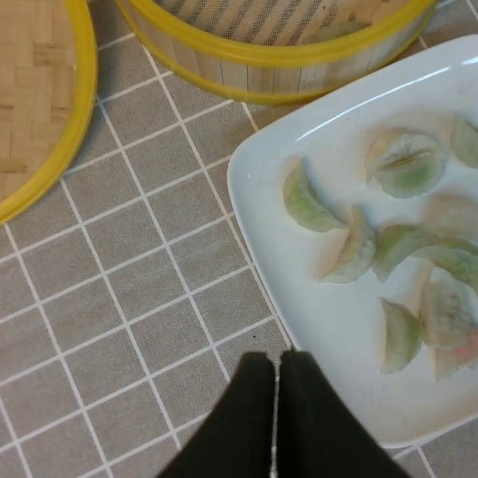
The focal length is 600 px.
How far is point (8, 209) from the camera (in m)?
0.41
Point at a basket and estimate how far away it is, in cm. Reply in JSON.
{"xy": [245, 47], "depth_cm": 37.4}
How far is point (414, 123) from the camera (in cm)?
43.1
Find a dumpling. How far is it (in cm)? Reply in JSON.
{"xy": [307, 210], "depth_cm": 40.1}
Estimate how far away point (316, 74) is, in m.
0.40
